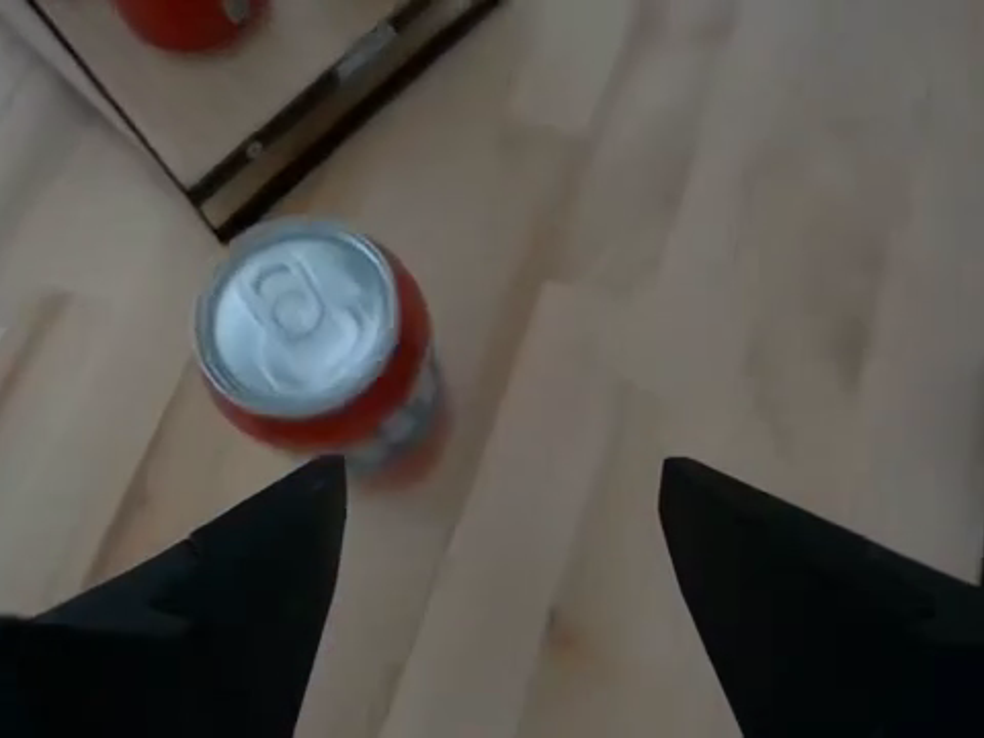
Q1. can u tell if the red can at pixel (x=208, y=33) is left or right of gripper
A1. Left.

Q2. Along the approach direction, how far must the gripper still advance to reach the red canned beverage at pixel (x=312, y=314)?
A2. 7.3 cm.

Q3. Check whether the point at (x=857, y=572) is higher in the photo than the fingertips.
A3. No.

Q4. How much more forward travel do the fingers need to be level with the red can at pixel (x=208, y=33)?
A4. 21.1 cm.

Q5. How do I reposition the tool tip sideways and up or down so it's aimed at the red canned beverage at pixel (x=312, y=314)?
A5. Left by 4.6 cm, up by 1.1 cm.

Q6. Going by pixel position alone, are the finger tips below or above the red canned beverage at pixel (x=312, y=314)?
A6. Below.

